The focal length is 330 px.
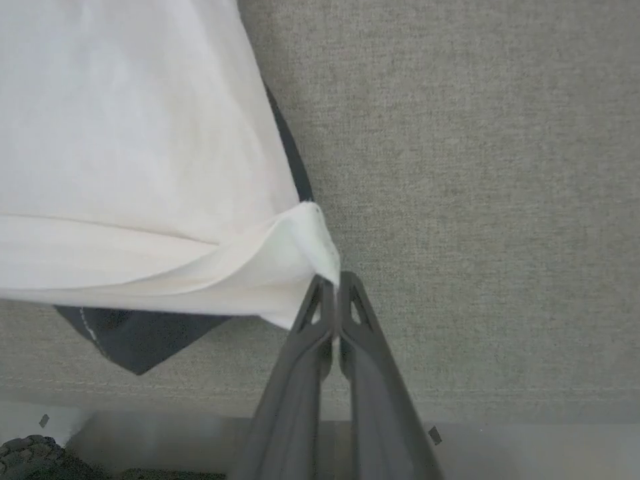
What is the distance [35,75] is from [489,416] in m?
0.244

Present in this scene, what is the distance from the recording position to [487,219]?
0.123 m

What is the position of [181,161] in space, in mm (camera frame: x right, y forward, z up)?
(-55, 133, 31)

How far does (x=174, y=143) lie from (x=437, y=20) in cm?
11.6

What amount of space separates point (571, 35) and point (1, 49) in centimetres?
24.4

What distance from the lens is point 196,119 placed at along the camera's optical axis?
0.130 metres

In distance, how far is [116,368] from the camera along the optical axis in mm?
152

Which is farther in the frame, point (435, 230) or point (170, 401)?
point (170, 401)

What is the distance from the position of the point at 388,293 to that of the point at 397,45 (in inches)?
3.87

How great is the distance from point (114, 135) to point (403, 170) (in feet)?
0.396

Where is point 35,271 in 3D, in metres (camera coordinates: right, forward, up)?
(-0.111, 0.130, -0.012)

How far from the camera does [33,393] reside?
0.521ft

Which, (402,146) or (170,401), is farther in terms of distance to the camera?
(170,401)

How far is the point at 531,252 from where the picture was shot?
0.121m

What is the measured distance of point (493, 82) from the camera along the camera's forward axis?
0.401ft

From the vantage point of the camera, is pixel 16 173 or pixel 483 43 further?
pixel 16 173

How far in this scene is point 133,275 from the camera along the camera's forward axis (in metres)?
0.121

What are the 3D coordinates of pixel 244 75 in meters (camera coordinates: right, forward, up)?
(-0.029, 0.125, 0.062)

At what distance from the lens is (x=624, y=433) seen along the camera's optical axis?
12.4cm

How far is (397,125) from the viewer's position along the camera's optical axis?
12.7cm

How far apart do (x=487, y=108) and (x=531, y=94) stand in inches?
0.71
